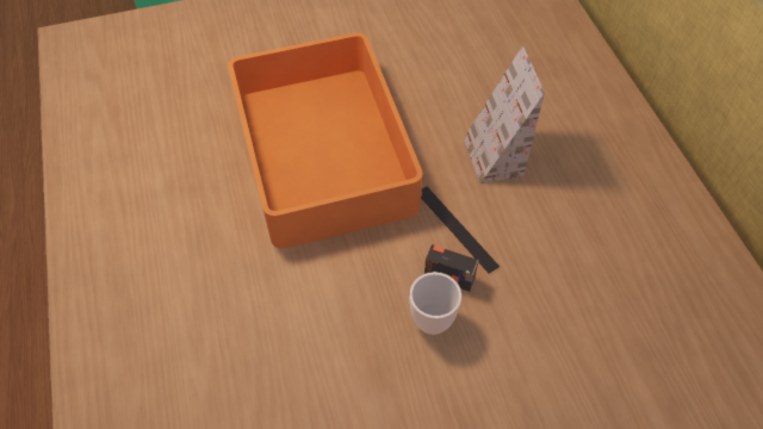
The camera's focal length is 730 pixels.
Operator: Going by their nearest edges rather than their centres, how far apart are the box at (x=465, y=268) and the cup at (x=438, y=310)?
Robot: 30 millimeters
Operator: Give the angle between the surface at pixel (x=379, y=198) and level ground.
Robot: 90 deg
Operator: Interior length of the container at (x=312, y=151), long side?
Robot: 332 millimeters
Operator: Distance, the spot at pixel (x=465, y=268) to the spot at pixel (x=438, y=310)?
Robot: 75 millimeters
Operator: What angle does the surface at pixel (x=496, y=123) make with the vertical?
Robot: 21 deg
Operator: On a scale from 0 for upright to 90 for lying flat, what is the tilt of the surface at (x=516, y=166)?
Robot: 0 deg
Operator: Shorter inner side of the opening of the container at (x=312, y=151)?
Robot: 233 millimeters
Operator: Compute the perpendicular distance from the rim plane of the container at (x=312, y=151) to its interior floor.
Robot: 84 millimeters
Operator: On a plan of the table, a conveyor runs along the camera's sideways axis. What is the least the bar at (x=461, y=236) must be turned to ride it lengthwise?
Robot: 55 deg
